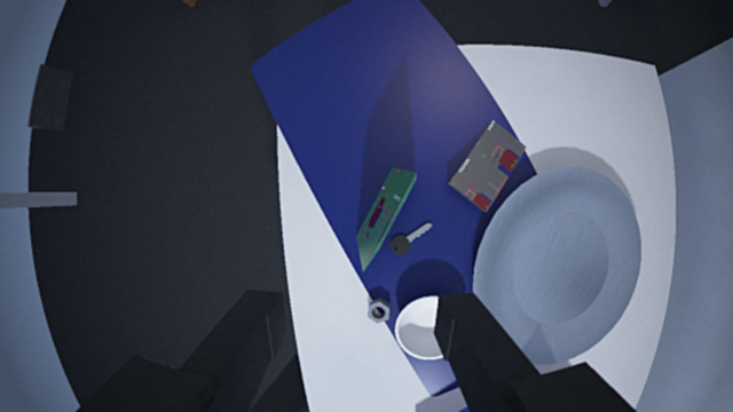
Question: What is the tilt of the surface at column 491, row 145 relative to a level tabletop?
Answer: About 11 deg.

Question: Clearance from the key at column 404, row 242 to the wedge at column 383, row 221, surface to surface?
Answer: About 0.3 inches.

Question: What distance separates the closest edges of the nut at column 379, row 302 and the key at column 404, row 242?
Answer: About 2.3 inches.

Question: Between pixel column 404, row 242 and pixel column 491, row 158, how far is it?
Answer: About 5.5 inches.

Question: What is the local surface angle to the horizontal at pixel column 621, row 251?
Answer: About 16 deg.

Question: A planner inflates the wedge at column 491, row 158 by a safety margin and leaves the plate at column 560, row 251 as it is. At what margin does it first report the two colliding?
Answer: About 0.4 inches.

